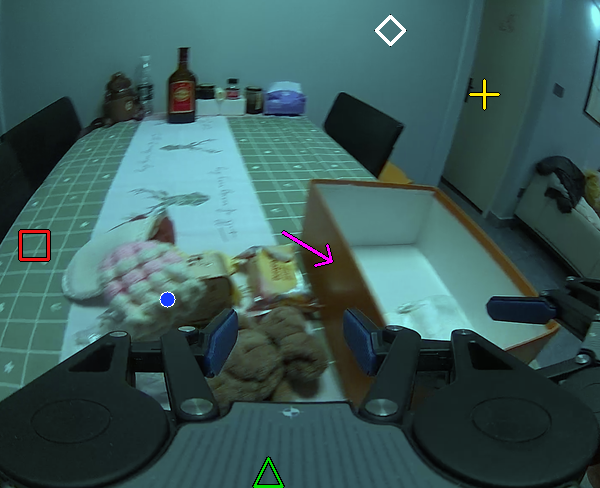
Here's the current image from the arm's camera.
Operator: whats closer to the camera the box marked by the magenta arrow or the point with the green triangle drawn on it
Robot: point with the green triangle drawn on it
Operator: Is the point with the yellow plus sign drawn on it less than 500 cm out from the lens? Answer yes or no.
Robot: Yes.
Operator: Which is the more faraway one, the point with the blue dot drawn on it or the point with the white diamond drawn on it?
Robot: point with the white diamond drawn on it
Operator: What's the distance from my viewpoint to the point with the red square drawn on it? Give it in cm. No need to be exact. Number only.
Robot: 38
